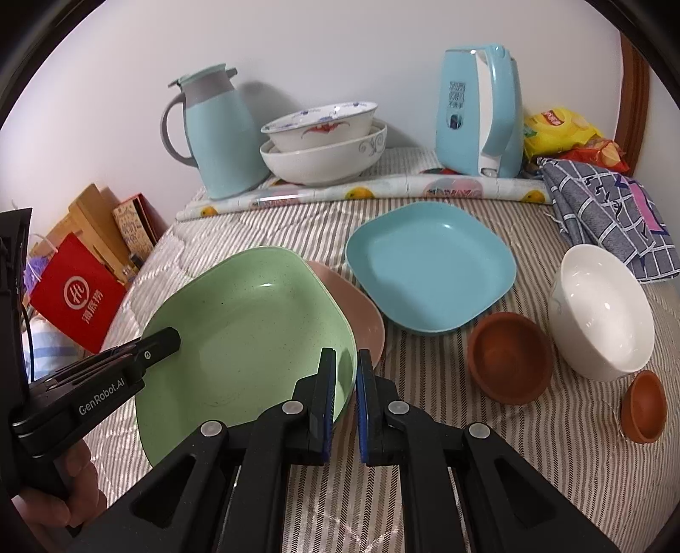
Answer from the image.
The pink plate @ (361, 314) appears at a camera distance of 19 cm.
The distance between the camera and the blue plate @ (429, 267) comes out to 24 cm.
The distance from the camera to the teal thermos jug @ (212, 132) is 32 cm.
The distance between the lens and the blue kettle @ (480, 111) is 25 cm.
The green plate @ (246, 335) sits 16 cm from the camera.
